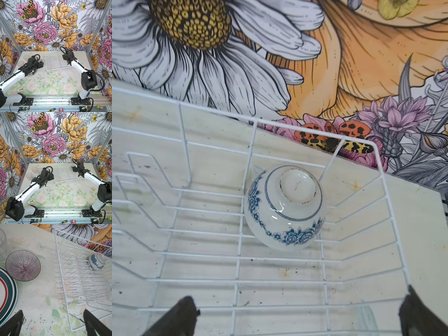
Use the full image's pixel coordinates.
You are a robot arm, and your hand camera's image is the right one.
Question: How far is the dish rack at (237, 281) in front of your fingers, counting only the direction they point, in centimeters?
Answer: 13.0 centimeters forward.

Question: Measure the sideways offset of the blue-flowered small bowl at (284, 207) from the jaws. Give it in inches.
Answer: It comes to 0.5 inches to the left.

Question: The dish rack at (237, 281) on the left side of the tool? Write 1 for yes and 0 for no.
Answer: 1

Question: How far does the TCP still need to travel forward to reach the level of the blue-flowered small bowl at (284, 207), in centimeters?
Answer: 15.6 centimeters.

